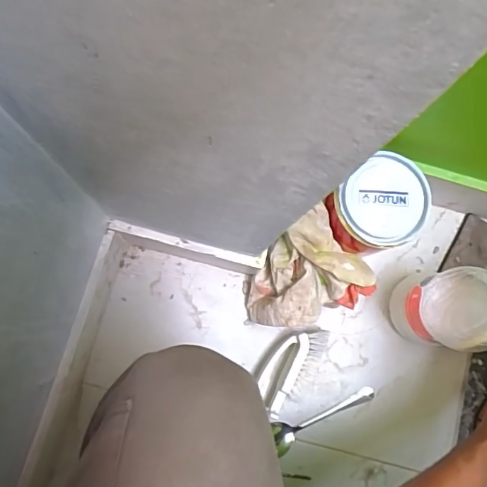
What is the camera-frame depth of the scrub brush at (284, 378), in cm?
57.4
